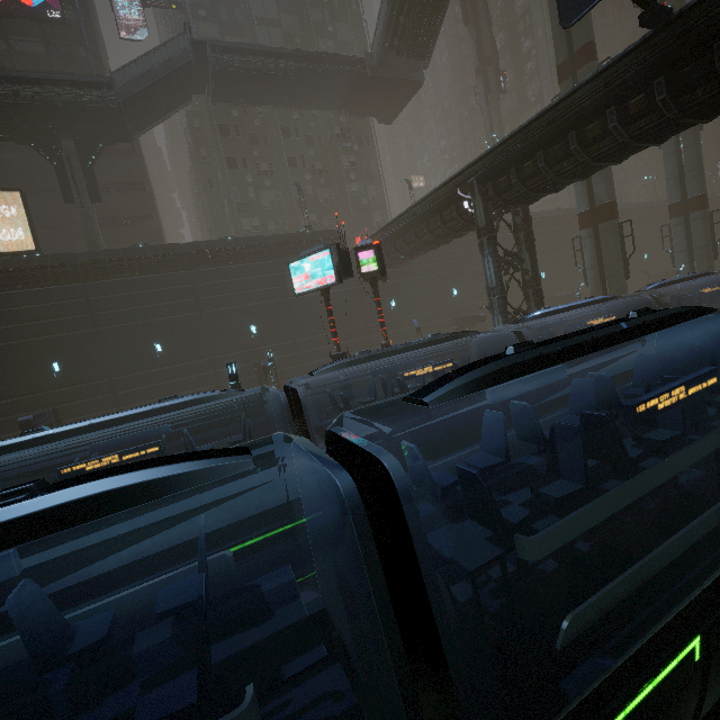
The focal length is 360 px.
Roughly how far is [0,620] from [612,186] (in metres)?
30.4

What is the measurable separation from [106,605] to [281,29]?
48677 millimetres

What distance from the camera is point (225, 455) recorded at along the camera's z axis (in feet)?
11.0

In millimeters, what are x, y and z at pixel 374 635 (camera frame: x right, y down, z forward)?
(119, 2332, 3053)

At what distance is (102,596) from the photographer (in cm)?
749

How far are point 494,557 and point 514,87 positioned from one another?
71.4 metres

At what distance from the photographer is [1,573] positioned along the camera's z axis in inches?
141

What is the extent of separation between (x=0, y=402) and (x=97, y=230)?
12867 millimetres

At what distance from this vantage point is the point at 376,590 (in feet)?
9.30

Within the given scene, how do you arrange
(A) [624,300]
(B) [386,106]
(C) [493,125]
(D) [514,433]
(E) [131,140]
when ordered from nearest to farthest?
(D) [514,433] < (A) [624,300] < (E) [131,140] < (B) [386,106] < (C) [493,125]

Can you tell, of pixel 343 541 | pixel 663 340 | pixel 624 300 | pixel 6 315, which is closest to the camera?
pixel 343 541

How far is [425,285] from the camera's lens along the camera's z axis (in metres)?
31.7

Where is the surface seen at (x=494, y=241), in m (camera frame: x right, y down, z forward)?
(6.58, -5.81, 17.61)

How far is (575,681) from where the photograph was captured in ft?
11.6

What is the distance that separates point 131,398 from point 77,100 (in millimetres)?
18951

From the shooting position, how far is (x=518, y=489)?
210 inches

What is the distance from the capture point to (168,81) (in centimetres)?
2523

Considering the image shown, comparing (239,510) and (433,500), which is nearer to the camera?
(433,500)

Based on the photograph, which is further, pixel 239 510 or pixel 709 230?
pixel 709 230

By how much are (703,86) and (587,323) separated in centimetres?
732

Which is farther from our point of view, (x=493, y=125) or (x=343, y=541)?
(x=493, y=125)

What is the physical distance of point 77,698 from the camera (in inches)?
129

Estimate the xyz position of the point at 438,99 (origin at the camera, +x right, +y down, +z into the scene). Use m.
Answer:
(15.41, -51.32, 70.94)
